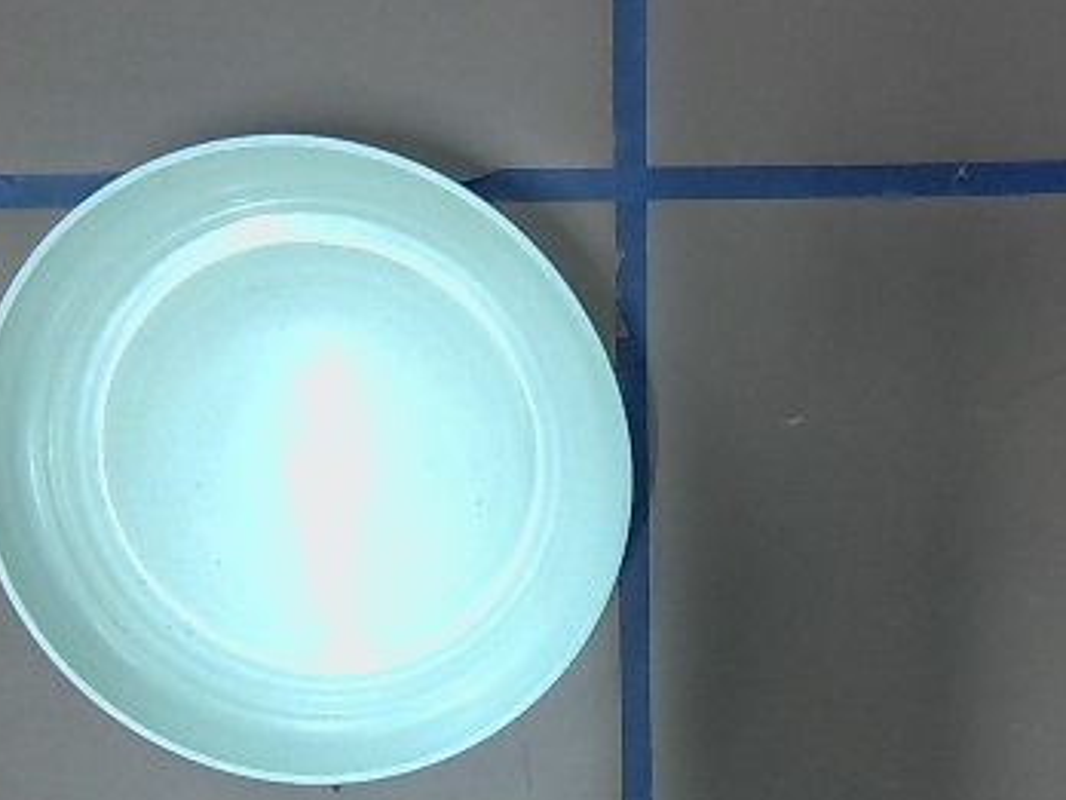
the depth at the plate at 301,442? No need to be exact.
That's 45 cm.
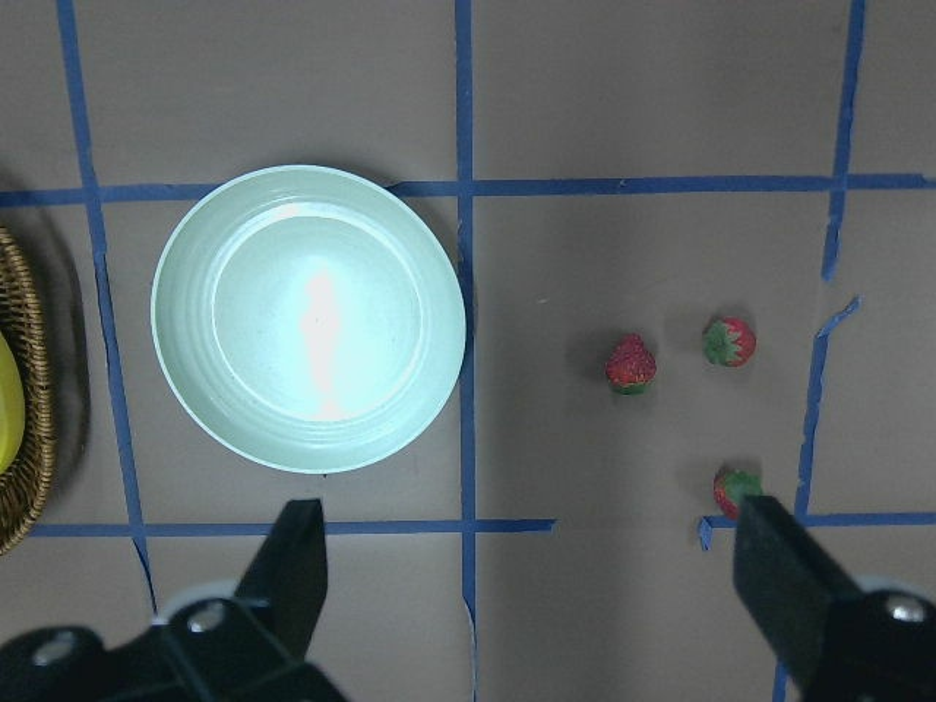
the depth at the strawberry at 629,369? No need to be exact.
That's 44 cm.
